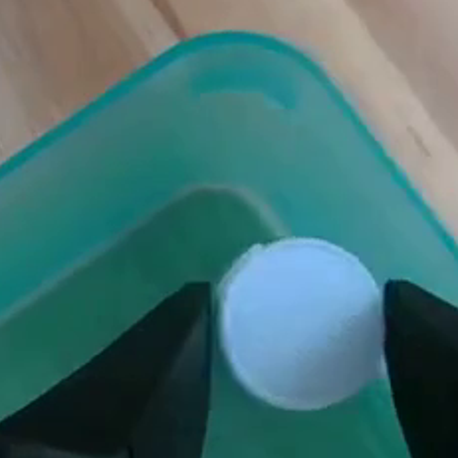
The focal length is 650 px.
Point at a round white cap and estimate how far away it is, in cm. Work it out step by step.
Position in the image: (300, 326)
Opposite edges: (300, 238), (300, 409)
Apparent size = 409 - 238 = 171 px
Real size ≈ 2.5 cm
Distance = focal length * real size / apparent size = 650 * 2.5 / 171 = 9.5 cm
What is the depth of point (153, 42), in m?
0.17
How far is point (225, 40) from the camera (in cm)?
10.4
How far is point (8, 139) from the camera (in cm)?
16.5
